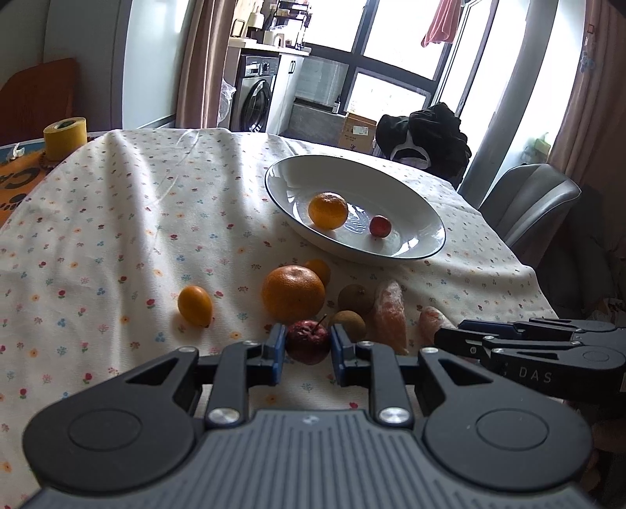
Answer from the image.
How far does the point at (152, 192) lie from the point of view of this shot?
It's 11.1in away.

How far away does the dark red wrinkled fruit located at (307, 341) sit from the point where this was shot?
It's roughly 5.1in from the lens.

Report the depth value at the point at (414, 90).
The camera is 90.5in from the point at (414, 90).

